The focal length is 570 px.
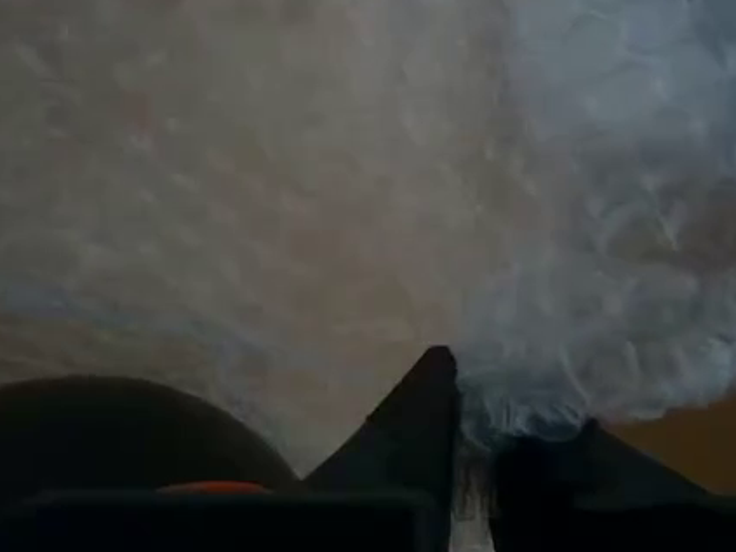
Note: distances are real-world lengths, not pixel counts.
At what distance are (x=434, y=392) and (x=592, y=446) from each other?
23mm

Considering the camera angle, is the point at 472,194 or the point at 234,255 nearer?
the point at 234,255

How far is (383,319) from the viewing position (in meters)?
0.259

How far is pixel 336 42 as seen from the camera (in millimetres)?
243

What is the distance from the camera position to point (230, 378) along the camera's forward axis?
212mm

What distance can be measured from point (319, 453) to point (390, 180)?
0.409 ft

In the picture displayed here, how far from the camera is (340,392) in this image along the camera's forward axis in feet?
0.799

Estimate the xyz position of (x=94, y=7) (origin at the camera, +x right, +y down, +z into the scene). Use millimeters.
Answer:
(-88, -86, 184)

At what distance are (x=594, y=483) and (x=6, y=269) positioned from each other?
172mm

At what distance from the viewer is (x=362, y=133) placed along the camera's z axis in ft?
0.826

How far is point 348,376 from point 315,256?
2.14 inches

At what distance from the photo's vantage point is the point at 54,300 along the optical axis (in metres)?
0.177

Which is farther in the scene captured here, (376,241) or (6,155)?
(376,241)

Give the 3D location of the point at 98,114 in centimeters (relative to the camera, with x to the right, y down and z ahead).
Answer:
(-8.6, -5.2, 18.5)

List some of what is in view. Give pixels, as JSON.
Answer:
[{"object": "mug", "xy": [53, 448]}]

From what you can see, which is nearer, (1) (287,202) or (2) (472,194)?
(1) (287,202)

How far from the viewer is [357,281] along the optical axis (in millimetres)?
250

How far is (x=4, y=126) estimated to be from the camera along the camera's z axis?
0.554ft
